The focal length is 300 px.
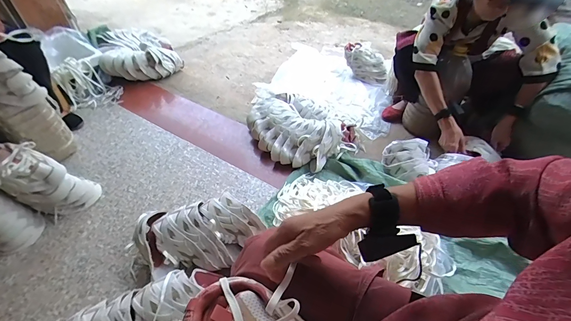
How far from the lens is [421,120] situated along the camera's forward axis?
4.743 ft

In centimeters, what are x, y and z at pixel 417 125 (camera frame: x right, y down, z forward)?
(65.9, -17.4, 147.6)

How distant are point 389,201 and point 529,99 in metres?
1.139

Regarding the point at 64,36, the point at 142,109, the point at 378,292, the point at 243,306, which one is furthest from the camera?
the point at 64,36

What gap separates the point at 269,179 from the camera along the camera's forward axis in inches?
45.28

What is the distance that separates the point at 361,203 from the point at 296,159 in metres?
0.735

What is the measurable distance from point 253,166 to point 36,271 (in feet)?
2.436

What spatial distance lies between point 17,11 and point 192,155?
1.327 m

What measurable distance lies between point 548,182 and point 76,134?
157.0 cm

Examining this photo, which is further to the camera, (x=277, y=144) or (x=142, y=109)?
(x=142, y=109)

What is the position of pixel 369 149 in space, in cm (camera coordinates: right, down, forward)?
(37.0, -5.0, 130.7)

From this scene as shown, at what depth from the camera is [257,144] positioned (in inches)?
47.88

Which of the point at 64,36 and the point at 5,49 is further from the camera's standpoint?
the point at 64,36

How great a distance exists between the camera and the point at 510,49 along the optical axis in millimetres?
1300

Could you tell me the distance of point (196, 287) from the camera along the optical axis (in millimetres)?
700

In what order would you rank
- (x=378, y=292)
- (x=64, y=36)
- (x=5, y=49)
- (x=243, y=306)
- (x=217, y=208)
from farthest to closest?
(x=64, y=36) > (x=5, y=49) > (x=217, y=208) > (x=378, y=292) > (x=243, y=306)

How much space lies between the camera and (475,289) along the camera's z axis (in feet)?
2.720

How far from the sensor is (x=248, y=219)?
0.841 metres

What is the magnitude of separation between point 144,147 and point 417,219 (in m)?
1.156

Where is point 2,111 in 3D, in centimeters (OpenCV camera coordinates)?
(-95.6, -16.4, 99.9)

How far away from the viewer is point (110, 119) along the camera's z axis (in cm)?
139.6

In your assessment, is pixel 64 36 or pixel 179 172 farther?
pixel 64 36

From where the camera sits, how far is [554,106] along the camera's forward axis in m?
1.043
